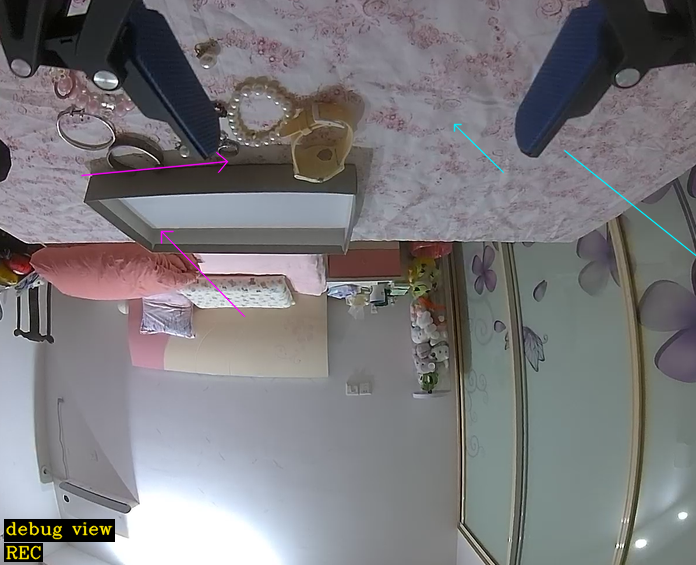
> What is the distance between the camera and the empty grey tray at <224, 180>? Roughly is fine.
343 mm
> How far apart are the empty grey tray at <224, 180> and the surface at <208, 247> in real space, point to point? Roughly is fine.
222 mm
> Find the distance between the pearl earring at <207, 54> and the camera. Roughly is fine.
197 mm
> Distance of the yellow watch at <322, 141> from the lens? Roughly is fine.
319 mm
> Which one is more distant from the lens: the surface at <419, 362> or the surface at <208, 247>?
The surface at <419, 362>
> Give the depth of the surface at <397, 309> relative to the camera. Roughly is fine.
2440 mm
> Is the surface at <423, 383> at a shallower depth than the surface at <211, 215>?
No
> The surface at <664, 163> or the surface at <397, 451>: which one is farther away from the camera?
The surface at <397, 451>
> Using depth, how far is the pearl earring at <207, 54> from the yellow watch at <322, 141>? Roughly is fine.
145 mm
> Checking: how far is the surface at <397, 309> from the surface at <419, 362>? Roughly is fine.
420 mm
